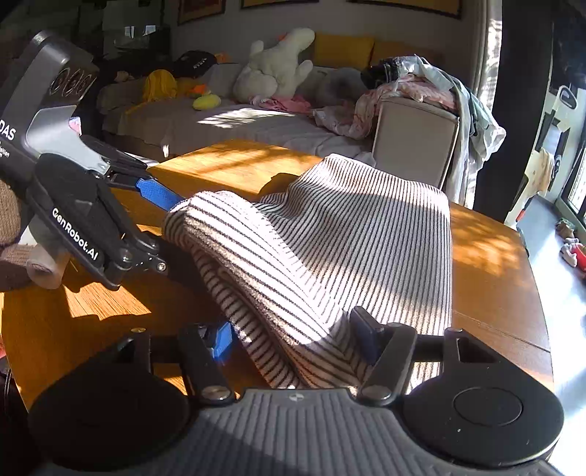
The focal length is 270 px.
By what amount is the spot at <200, 66> deeper than the spot at <445, 69>? 0.55 m more distance.
By what amount is the spot at <88, 340> deeper than the spot at <335, 384>? 0.04 m more distance.
By what amount is the spot at <110, 82> deeper than the spot at <142, 110>? 0.24 m more distance.
